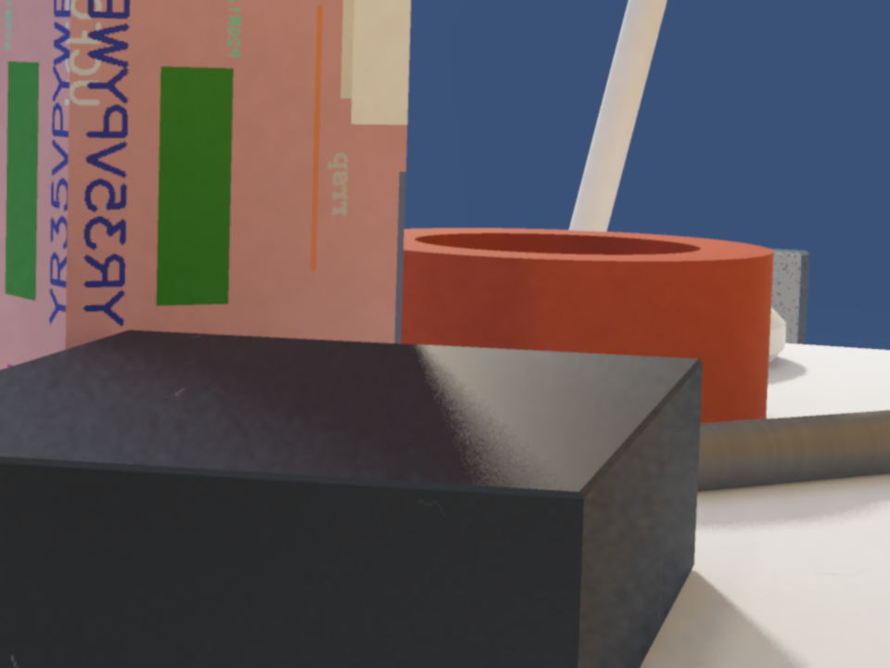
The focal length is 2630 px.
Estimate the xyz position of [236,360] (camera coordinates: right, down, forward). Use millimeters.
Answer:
(-38, 5, 475)

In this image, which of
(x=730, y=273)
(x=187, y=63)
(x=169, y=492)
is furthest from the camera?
(x=730, y=273)

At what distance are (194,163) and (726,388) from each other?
0.188 meters

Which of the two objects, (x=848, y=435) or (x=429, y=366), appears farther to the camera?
(x=848, y=435)

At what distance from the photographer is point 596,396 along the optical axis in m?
0.439

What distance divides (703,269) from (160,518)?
32.0 centimetres

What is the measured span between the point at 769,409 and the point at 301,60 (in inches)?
9.88

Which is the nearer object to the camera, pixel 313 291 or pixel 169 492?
pixel 169 492

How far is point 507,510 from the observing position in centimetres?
34.3

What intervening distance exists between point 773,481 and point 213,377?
7.68 inches

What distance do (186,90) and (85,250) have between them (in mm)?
38

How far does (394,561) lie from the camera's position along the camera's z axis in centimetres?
34.6

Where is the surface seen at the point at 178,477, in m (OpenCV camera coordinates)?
(-0.036, 0.019, 0.351)

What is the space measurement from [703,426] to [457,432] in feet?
0.689

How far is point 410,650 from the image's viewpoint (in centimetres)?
34.7

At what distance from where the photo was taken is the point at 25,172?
53.2 cm

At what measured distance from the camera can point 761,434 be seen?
23.60 inches

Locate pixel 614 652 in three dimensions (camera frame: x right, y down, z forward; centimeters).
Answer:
(2.5, 4.6, 38.2)

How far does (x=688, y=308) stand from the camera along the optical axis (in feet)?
2.135

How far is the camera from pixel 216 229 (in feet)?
1.745

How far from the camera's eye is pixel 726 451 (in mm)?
591

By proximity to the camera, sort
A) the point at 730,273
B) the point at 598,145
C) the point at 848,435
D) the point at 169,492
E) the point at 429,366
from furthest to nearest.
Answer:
the point at 598,145 → the point at 730,273 → the point at 848,435 → the point at 429,366 → the point at 169,492

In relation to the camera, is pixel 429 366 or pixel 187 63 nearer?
pixel 429 366
